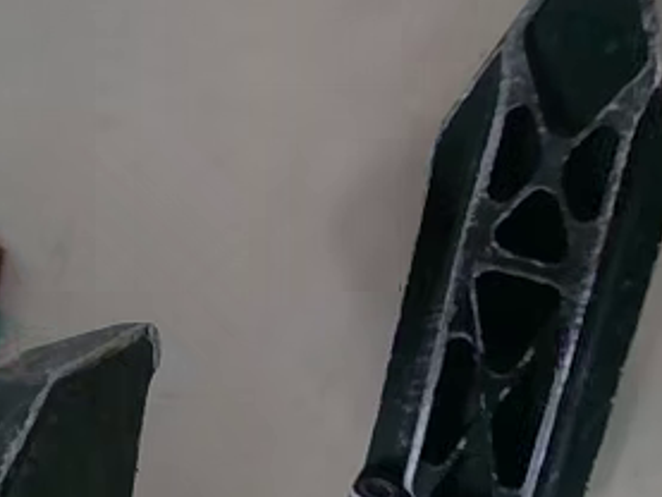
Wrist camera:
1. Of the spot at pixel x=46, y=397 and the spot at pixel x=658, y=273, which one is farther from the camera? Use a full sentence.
For the spot at pixel x=658, y=273 versus the spot at pixel x=46, y=397, the deeper object is the spot at pixel x=658, y=273.
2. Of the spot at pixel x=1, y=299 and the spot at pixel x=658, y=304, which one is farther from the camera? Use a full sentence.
For the spot at pixel x=658, y=304 versus the spot at pixel x=1, y=299, the deeper object is the spot at pixel x=1, y=299.
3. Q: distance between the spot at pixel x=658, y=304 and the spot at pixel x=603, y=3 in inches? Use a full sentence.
The spot at pixel x=603, y=3 lies at a distance from the spot at pixel x=658, y=304 of about 1.5 inches.
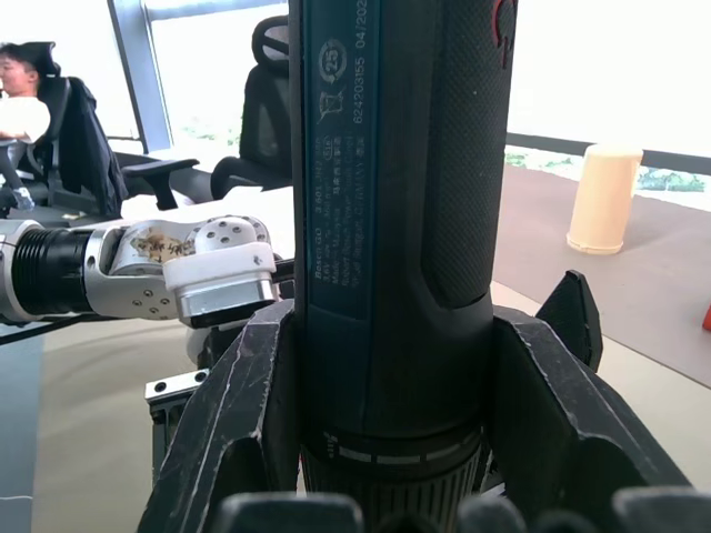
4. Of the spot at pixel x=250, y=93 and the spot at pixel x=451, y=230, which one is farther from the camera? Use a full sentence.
For the spot at pixel x=451, y=230 versus the spot at pixel x=250, y=93, the deeper object is the spot at pixel x=250, y=93.
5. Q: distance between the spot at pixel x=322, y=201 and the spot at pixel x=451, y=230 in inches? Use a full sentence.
The spot at pixel x=451, y=230 lies at a distance from the spot at pixel x=322, y=201 of about 0.8 inches.
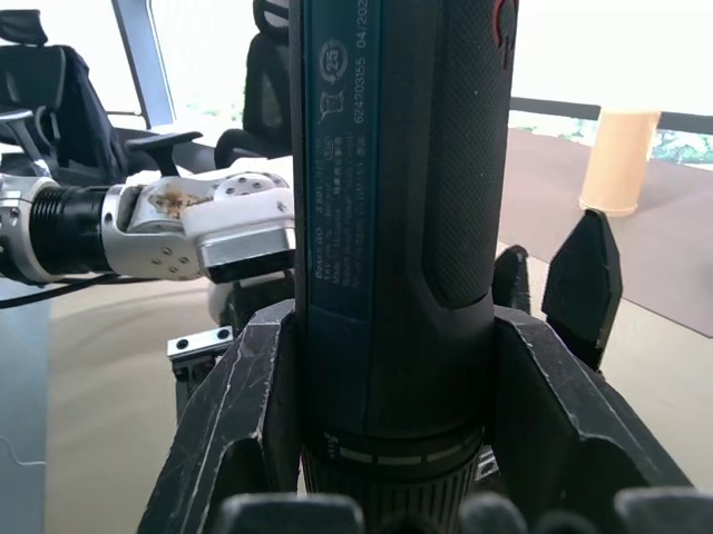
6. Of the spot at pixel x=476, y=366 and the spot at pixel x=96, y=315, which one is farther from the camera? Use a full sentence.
For the spot at pixel x=96, y=315 versus the spot at pixel x=476, y=366, the deeper object is the spot at pixel x=96, y=315.
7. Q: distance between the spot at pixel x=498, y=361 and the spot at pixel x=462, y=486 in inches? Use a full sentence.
The spot at pixel x=462, y=486 lies at a distance from the spot at pixel x=498, y=361 of about 1.0 inches.
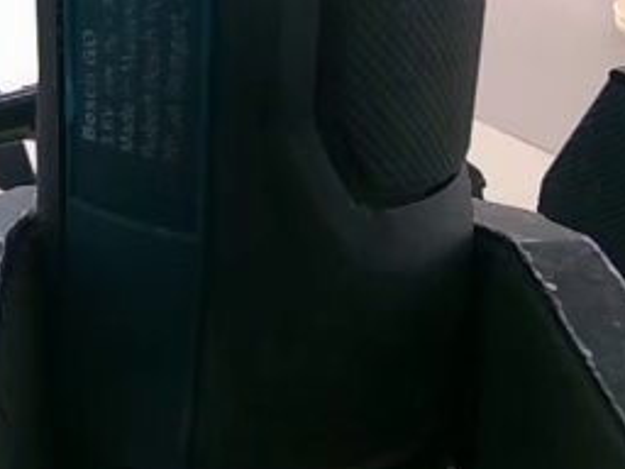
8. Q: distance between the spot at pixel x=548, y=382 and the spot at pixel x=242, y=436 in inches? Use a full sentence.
The spot at pixel x=242, y=436 lies at a distance from the spot at pixel x=548, y=382 of about 0.9 inches.
